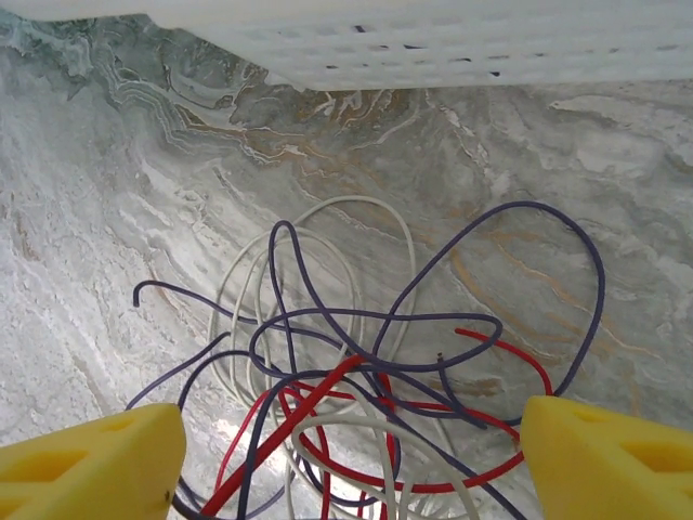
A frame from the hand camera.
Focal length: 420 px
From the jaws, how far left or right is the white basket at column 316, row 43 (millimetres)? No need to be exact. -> 9 left
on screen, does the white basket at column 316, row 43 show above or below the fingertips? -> above
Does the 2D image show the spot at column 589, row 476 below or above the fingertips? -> below
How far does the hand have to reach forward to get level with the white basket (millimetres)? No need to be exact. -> 61
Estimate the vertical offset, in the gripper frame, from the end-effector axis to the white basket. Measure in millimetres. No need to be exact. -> 76 up
